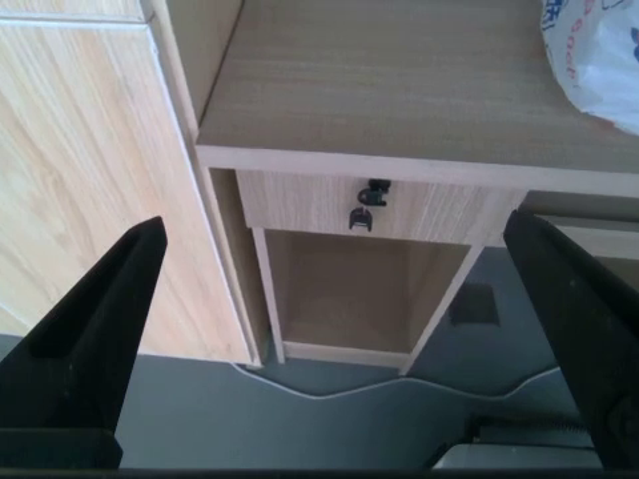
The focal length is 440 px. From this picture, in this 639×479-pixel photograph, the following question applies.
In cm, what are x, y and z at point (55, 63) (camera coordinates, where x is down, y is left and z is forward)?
(-14.4, 21.6, 34.3)

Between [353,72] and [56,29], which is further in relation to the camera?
[353,72]

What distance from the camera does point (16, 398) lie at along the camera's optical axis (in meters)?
0.070

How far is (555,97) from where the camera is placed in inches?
17.83

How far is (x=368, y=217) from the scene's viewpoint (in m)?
0.461

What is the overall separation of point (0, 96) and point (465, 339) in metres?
0.992

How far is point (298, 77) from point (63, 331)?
1.381ft

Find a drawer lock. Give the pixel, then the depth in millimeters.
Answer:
(366, 206), 476 millimeters

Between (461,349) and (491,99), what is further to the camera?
(461,349)

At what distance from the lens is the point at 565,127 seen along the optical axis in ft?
1.411

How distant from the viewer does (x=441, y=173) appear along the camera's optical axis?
41.0 cm

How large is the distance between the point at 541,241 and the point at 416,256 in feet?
2.666

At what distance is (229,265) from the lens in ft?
2.022

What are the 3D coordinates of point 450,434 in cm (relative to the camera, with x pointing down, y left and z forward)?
(41.1, -27.3, 93.1)

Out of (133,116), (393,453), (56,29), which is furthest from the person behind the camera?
(393,453)

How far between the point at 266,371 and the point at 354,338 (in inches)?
8.98

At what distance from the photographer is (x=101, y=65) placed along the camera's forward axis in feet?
1.125

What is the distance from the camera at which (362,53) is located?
1.602 ft
